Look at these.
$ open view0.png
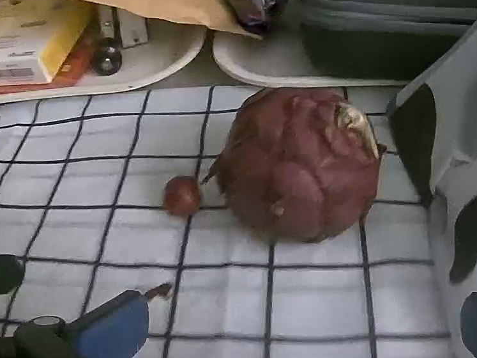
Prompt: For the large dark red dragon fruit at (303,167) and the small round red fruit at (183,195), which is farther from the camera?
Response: the small round red fruit

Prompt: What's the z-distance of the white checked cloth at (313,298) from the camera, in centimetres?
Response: about 22 cm

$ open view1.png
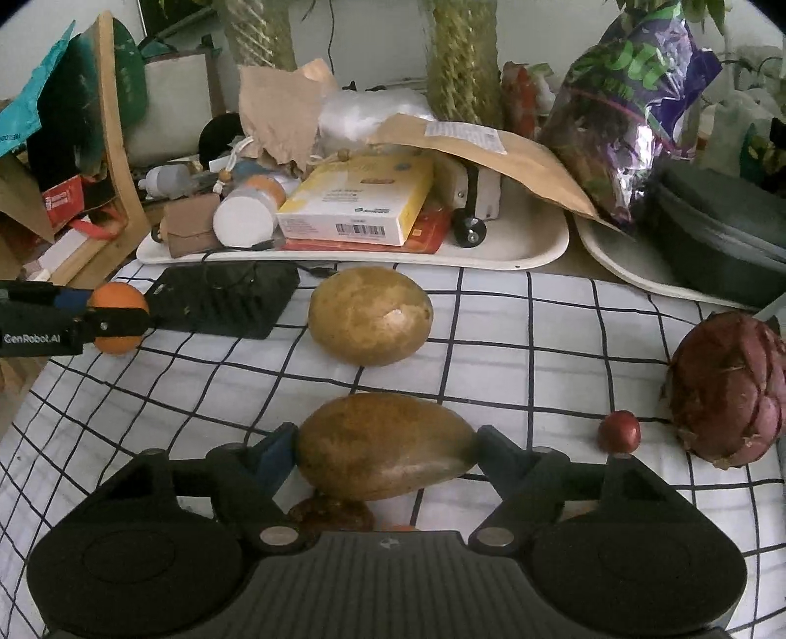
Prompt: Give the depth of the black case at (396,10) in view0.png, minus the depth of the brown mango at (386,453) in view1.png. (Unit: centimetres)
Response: 15 cm

